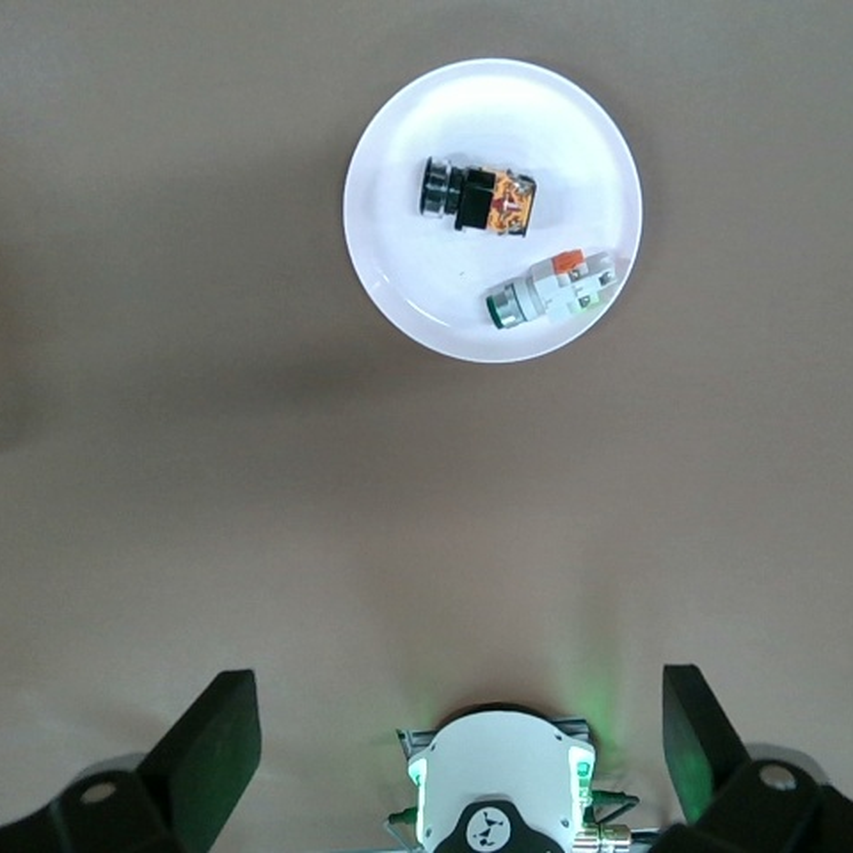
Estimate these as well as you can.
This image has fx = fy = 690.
Query: For the fingertips to meet the plate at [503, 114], what sideways, vertical and forward/back shift is required?
Result: Right: 0.013 m, up: 0.217 m, forward: 0.271 m.
